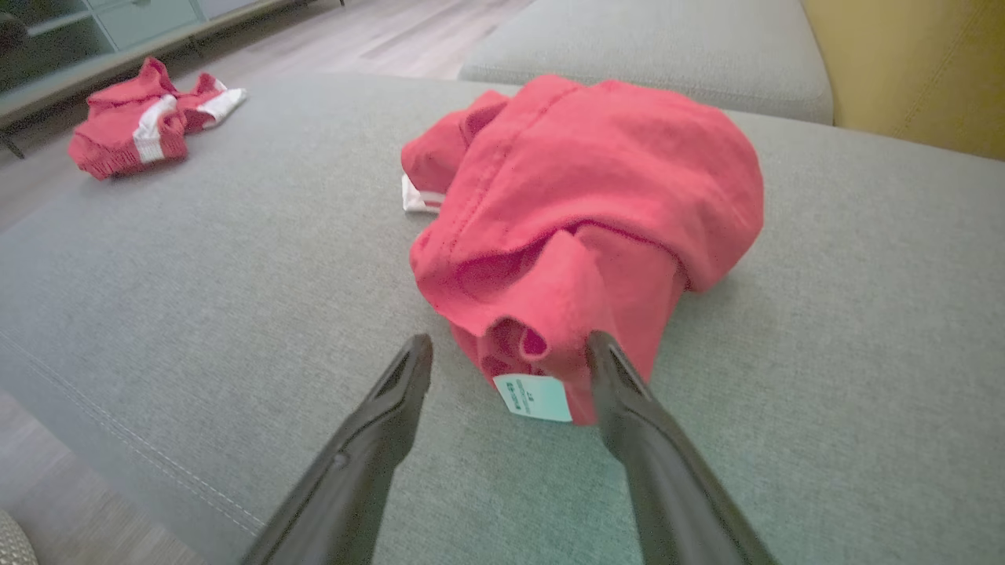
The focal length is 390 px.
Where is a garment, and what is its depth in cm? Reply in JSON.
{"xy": [598, 183], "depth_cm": 14.9}
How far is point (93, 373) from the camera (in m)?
0.236
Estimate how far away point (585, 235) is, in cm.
14.1
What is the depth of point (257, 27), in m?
2.226
